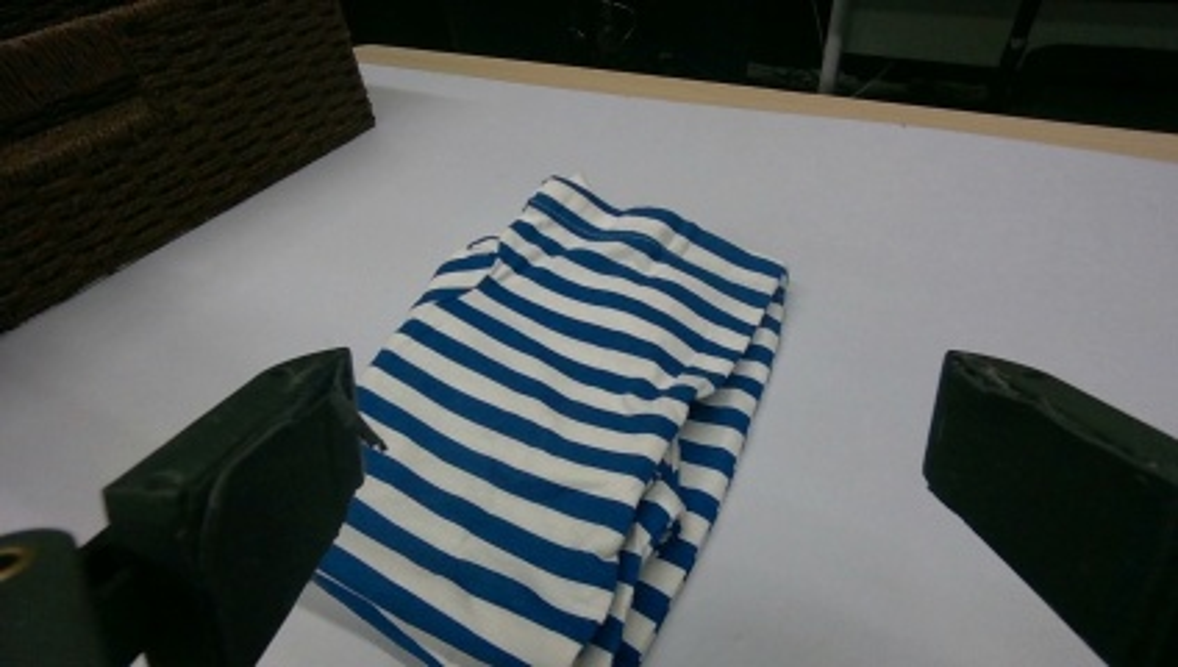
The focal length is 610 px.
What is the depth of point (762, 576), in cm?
19.1
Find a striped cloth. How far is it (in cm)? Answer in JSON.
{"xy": [570, 418], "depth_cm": 22.4}
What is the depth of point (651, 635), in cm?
17.8
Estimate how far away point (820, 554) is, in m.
0.195
